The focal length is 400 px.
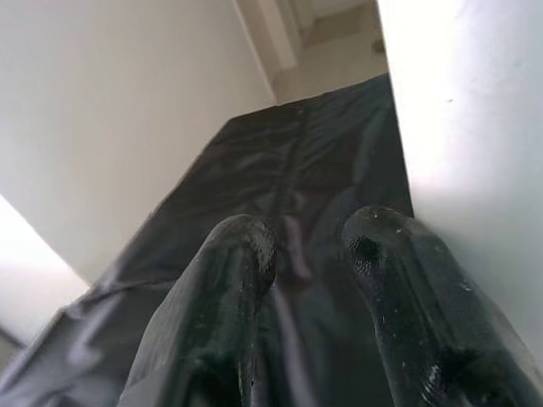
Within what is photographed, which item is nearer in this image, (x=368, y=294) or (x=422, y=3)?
(x=422, y=3)

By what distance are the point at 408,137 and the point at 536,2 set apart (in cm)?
2.9

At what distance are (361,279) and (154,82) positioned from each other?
32.93 inches

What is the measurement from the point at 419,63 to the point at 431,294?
3.9 cm

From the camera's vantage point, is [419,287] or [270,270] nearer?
[419,287]

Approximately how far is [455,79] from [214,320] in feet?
0.180

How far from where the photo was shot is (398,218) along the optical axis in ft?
0.276

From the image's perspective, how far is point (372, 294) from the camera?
0.084 m

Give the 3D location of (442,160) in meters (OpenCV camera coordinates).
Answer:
(0.032, -0.008, 0.075)

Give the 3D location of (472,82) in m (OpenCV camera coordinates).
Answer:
(0.033, -0.020, 0.065)

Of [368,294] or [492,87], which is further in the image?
[368,294]

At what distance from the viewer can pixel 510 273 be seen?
84 millimetres

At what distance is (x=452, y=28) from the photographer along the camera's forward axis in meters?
0.062

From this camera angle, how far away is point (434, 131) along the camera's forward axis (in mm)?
73

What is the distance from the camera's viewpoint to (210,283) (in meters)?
0.068

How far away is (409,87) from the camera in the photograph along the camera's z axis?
0.235 ft

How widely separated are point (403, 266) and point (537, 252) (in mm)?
31

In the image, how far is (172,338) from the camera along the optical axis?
6.1cm

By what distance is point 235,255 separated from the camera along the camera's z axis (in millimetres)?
75

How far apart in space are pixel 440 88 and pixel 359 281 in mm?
46

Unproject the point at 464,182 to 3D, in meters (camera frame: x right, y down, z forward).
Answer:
(0.037, -0.004, 0.075)
